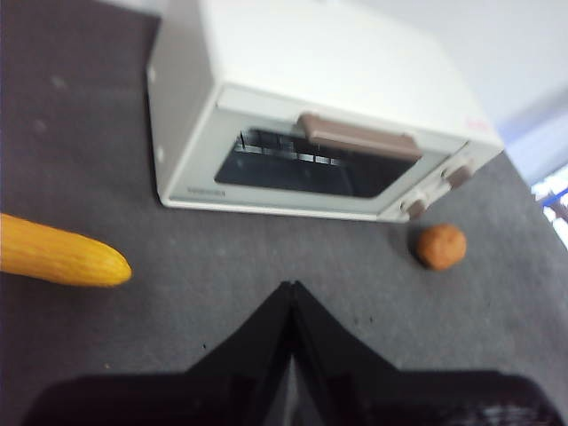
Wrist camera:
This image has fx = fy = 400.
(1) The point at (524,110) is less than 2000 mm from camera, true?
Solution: Yes
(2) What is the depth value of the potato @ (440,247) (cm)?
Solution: Estimated at 57.1 cm.
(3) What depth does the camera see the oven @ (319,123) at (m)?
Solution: Somewhere near 0.346 m.
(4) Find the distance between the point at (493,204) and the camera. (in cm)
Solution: The point at (493,204) sits about 82.4 cm away.
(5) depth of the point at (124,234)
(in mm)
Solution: Depth: 413 mm.
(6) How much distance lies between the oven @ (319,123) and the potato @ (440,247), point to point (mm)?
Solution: It's about 318 mm.
